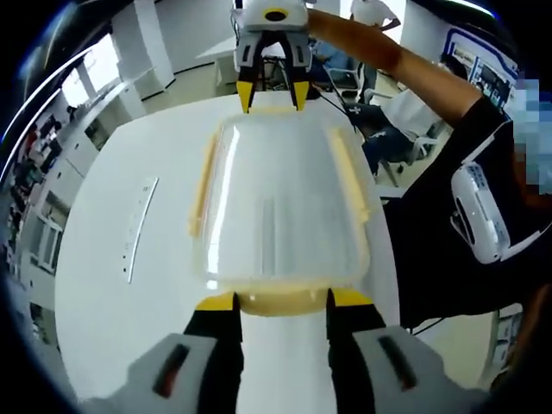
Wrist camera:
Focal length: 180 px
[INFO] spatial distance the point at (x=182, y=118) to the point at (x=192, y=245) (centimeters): 53.6
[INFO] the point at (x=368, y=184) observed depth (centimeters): 39.3
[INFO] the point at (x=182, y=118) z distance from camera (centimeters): 58.1
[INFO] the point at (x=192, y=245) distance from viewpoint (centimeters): 33.2
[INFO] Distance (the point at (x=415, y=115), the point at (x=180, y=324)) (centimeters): 137.7
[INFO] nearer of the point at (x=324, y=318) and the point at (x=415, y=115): point at (x=324, y=318)
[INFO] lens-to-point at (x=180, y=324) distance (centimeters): 25.2
